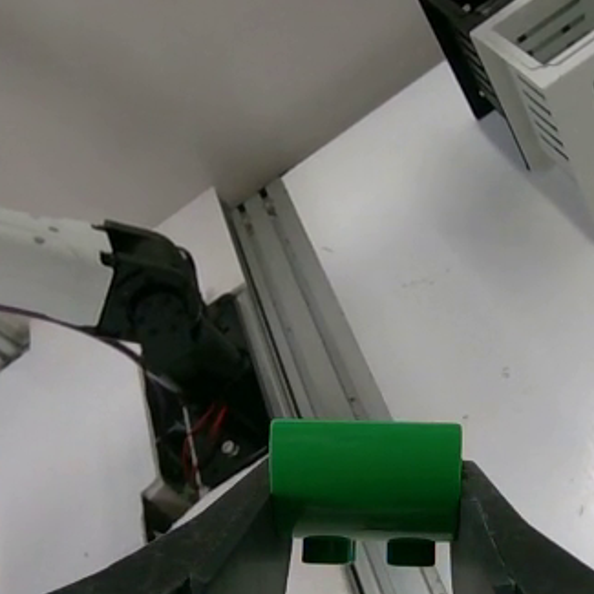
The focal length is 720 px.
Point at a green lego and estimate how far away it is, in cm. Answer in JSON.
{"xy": [364, 470], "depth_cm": 12.9}
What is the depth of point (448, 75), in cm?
70.7
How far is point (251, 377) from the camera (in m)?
0.58
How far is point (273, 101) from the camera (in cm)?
74.9
